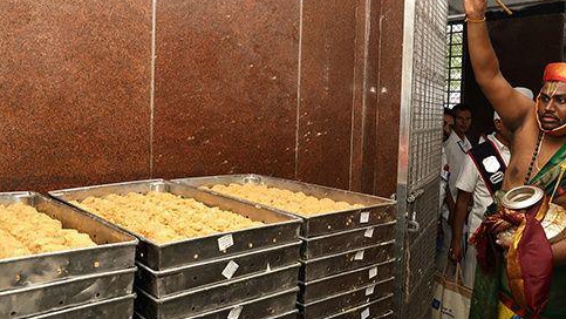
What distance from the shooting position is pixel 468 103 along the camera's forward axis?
656cm

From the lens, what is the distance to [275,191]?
267cm

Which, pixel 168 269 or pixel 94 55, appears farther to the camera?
pixel 94 55

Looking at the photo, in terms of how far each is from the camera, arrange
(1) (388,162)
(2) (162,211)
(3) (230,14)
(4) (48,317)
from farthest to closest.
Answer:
1. (1) (388,162)
2. (3) (230,14)
3. (2) (162,211)
4. (4) (48,317)

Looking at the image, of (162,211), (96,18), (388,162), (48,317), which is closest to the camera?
(48,317)

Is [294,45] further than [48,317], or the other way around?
[294,45]

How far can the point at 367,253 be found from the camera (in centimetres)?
226

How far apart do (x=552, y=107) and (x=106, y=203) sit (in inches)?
85.5

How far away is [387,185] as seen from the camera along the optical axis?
3.88 metres

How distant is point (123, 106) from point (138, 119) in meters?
0.10

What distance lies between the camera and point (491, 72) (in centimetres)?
281

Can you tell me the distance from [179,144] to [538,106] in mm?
1897

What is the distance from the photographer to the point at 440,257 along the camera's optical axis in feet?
15.9

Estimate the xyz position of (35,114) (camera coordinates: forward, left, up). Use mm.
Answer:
(2303, 1087, 199)

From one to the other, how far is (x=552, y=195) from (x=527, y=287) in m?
0.49

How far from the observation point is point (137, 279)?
1624mm

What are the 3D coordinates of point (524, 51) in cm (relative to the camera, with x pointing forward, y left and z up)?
(589, -277, 124)

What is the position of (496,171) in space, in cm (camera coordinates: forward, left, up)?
(377, -156, -9)

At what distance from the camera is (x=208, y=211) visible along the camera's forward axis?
2096 millimetres

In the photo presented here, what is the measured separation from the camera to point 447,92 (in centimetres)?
687

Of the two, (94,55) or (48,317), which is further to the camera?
(94,55)

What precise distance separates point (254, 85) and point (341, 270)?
1400 millimetres

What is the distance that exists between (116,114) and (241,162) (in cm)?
84
